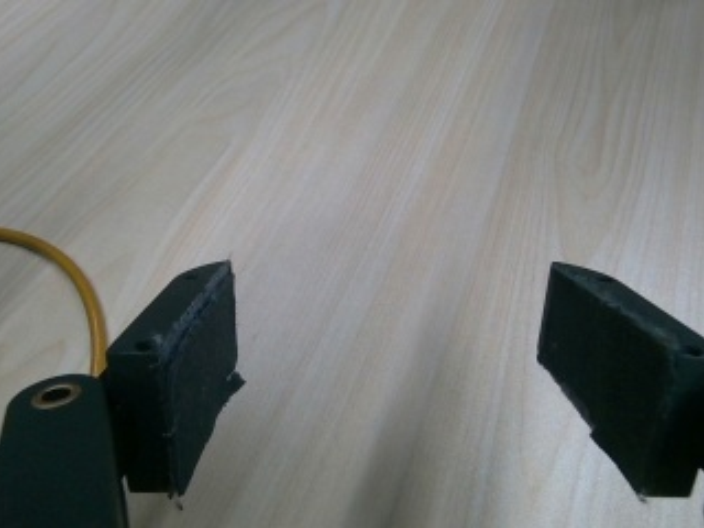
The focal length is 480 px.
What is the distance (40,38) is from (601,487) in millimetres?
359

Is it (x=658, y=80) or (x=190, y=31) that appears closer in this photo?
(x=658, y=80)

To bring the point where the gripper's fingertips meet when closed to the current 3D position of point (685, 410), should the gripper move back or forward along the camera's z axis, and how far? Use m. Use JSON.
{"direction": "back", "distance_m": 0.044}

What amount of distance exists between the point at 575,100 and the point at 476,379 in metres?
0.15

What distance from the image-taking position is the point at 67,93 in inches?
9.91

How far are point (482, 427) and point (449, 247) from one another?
0.228 feet

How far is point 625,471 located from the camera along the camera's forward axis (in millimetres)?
76

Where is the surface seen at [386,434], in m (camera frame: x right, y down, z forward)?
(0.011, 0.054, 0.151)

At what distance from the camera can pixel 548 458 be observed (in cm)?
14.5

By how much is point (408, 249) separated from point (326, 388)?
0.208 feet

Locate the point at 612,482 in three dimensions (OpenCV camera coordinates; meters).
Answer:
(0.077, 0.065, 0.140)

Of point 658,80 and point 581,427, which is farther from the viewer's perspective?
point 658,80

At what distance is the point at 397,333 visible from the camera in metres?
0.17

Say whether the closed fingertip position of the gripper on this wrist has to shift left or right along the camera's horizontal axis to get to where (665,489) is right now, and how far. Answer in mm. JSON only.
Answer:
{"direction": "right", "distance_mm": 39}

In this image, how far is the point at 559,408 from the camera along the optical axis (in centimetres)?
15.3

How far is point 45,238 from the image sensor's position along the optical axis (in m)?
0.20

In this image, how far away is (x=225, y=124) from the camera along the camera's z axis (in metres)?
0.23

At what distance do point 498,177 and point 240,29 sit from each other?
17.8 cm

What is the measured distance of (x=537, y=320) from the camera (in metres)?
0.17

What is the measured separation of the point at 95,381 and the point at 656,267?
0.622 ft

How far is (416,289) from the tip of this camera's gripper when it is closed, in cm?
6.8

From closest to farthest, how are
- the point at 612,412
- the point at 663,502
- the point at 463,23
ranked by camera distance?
the point at 612,412, the point at 663,502, the point at 463,23

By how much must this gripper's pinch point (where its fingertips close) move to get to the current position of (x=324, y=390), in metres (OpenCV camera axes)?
(-0.018, 0.036, 0.047)

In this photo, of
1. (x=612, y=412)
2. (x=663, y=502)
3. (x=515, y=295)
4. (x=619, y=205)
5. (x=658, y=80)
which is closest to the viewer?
(x=612, y=412)

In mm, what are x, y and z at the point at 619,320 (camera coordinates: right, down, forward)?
(44, 9, 78)

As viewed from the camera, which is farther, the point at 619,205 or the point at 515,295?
the point at 619,205

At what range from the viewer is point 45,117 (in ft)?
0.79
